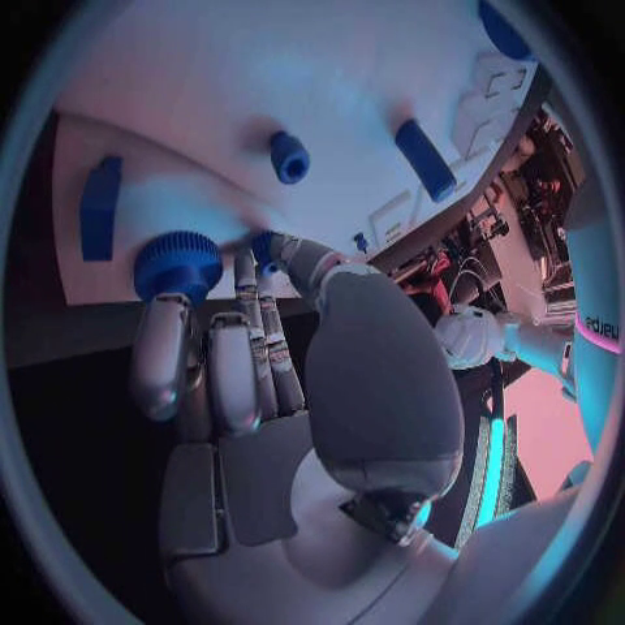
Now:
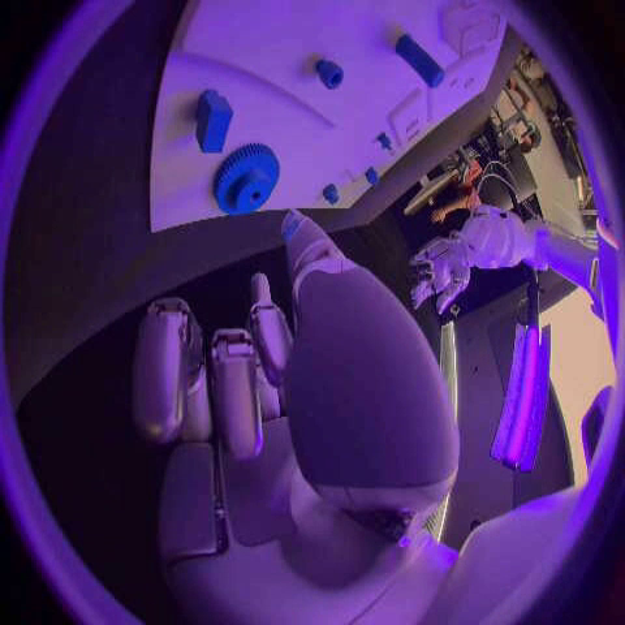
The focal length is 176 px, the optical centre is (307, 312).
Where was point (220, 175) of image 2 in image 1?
[139, 264]
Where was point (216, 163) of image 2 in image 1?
[133, 250]
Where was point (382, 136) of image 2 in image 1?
[359, 236]
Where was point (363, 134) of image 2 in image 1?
[337, 234]
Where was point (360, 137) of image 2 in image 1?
[331, 236]
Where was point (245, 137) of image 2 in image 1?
[167, 225]
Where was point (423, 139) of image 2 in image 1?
[402, 240]
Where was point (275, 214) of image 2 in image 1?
[223, 303]
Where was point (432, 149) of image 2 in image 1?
[409, 248]
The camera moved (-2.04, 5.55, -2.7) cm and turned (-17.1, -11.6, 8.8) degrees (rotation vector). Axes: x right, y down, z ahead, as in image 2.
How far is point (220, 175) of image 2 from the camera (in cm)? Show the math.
Match in image 1: (139, 264)
Lens distortion: too large to triangulate
Depth by eye: about 11.2 cm
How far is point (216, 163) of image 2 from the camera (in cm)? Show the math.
Match in image 1: (133, 250)
Lens distortion: too large to triangulate
Depth by eye: about 10.6 cm
